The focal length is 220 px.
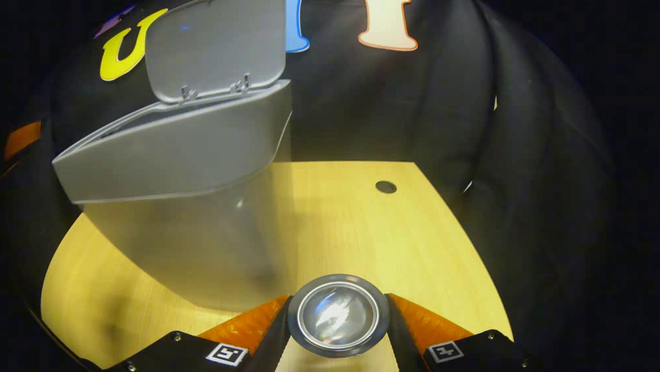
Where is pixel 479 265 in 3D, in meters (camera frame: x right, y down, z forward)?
(0.268, 0.154, 0.283)

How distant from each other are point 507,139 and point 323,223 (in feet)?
1.957

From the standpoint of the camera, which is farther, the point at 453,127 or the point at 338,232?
the point at 453,127

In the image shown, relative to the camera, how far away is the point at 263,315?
0.100 metres

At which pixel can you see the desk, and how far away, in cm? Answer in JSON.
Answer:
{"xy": [422, 244], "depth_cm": 32.7}

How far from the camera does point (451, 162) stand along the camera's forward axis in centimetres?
60.6

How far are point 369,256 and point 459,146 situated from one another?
51.8 cm

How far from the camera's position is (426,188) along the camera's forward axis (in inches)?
18.82

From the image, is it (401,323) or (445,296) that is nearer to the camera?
(401,323)

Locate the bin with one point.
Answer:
(180, 186)

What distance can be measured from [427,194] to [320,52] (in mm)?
458

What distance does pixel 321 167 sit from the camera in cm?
53.3

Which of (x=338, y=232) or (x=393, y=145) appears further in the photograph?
(x=393, y=145)

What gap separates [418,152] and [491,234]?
38.2 centimetres

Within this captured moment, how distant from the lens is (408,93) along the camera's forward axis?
48.6cm

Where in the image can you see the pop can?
[338, 314]

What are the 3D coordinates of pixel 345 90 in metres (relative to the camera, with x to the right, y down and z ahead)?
(0.034, -0.269, 0.472)

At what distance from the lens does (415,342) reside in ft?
0.218

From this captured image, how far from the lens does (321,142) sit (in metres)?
0.538

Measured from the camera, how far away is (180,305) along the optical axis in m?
0.202
